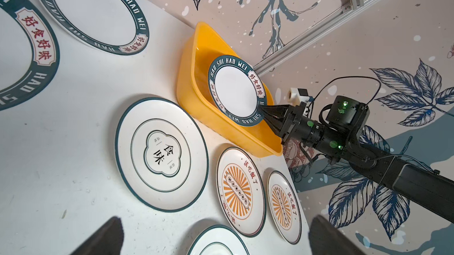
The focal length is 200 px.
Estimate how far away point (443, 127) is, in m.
0.516
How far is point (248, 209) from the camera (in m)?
0.443
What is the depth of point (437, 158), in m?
0.517
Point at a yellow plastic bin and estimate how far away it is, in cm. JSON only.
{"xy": [205, 47], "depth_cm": 53.6}
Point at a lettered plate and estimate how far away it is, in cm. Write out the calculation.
Position in the image: (161, 148)
Opposite edges: (138, 101), (184, 208)
Size in the image = √((184 - 138)² + (208 - 101)²) = 116 px
Actual size ≈ 17.7 cm
Distance from the camera = focal length × actual size / size in the image = 200 × 17.7 / 116 = 30.5 cm
